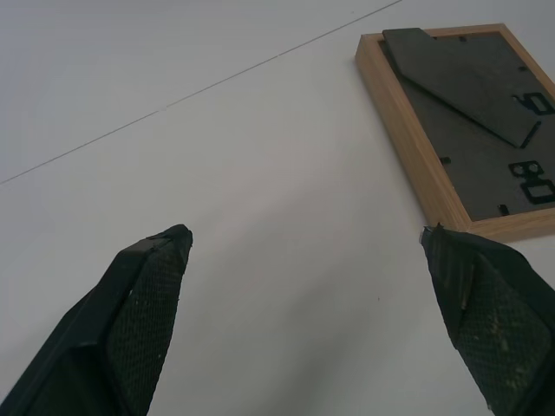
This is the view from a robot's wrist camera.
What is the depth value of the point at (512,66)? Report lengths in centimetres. ~25 cm.
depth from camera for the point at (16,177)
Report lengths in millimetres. ~238 mm.
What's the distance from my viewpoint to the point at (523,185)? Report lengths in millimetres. ~201 mm.
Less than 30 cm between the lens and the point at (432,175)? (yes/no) Yes.
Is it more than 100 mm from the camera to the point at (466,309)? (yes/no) No.
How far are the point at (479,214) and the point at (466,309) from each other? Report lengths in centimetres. ~13 cm.
